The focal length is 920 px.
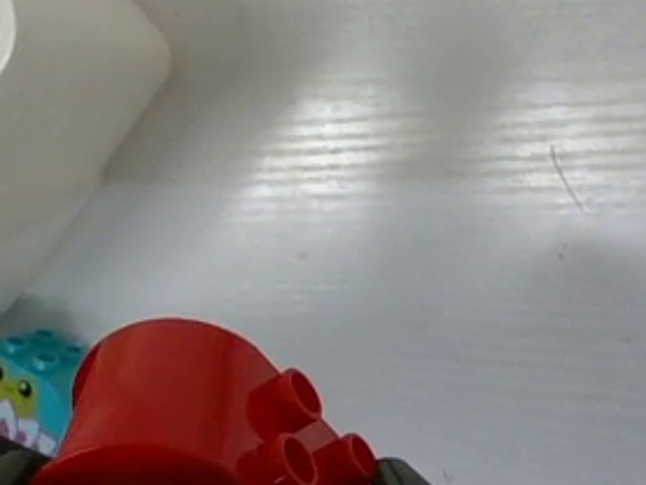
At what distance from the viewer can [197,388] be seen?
5.20 inches

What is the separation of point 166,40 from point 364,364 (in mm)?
132

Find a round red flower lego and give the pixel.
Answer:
(173, 437)

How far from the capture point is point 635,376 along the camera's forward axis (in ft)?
0.878

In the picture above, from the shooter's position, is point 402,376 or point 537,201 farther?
point 402,376

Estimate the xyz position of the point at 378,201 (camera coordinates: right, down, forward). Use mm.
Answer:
(17, -12, 297)

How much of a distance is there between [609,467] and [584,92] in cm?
10.9

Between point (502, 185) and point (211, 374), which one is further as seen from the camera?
point (502, 185)

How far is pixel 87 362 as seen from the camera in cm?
14.5

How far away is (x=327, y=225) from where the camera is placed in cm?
30.6

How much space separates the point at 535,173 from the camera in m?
0.275

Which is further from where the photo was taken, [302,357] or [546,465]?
[302,357]

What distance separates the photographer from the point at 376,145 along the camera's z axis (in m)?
0.296

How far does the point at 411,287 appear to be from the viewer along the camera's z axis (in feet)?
0.969

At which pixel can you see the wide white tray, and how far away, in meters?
(68, 29), 0.260 meters

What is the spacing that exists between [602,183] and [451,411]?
0.272ft

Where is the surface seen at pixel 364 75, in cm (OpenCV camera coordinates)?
(1.2, -5.1, 29.5)

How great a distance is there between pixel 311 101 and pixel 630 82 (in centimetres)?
9.7

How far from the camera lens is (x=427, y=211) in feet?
0.953
